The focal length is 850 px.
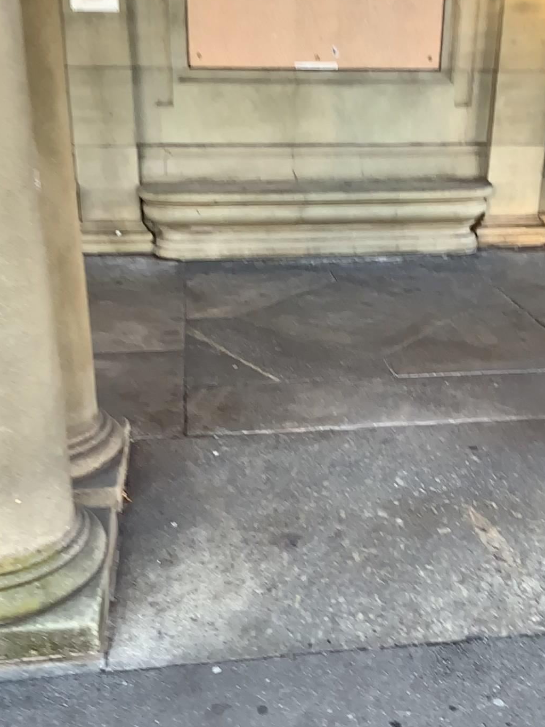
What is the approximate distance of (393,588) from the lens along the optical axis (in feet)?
8.08

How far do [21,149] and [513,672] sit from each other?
1735 millimetres

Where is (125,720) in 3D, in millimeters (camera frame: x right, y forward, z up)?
(-347, 2012, -847)

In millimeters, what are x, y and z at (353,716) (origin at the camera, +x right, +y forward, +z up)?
(194, 2008, -846)

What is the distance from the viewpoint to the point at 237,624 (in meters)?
2.33

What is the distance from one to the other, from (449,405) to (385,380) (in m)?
0.36

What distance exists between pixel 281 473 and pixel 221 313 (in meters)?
2.00

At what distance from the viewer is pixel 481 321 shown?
4742 mm

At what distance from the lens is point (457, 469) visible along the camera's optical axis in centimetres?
311

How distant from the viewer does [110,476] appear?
9.16 ft

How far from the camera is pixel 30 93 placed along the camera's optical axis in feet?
6.22

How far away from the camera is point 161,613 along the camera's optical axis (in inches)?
93.5

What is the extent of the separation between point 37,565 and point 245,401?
158 cm

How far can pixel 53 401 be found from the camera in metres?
2.14

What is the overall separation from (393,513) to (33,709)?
130 cm

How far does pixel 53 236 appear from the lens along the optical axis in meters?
2.28

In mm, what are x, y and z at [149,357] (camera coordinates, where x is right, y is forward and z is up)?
(-609, 4237, 31)

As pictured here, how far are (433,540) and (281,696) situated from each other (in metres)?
0.83
